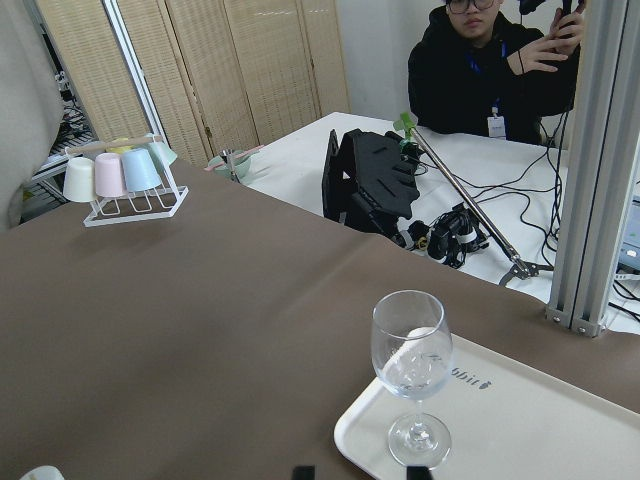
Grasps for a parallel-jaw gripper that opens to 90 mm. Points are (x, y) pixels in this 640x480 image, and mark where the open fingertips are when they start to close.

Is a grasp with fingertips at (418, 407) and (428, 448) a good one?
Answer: Yes

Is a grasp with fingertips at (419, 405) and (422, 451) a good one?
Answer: Yes

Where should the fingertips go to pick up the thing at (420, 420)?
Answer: [[393, 436], [444, 421]]

